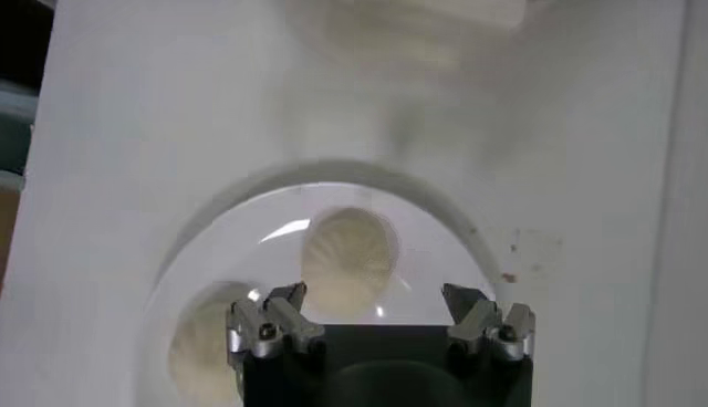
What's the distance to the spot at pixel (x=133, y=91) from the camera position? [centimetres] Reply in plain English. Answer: The spot at pixel (x=133, y=91) sits 32.6 centimetres from the camera.
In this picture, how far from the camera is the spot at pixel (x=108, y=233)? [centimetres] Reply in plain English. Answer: Seen from the camera, the spot at pixel (x=108, y=233) lies at a depth of 32.0 centimetres.
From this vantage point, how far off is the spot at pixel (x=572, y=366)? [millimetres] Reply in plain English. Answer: The spot at pixel (x=572, y=366) has a depth from the camera of 356 millimetres.
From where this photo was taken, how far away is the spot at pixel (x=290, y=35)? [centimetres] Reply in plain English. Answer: From the viewpoint of this photo, the spot at pixel (x=290, y=35) is 33.9 centimetres away.
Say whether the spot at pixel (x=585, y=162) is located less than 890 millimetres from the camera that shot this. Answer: Yes.
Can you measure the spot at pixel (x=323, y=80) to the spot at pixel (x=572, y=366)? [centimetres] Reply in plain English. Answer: Measured in 3D, the distance from the spot at pixel (x=323, y=80) to the spot at pixel (x=572, y=366) is 36.6 centimetres.
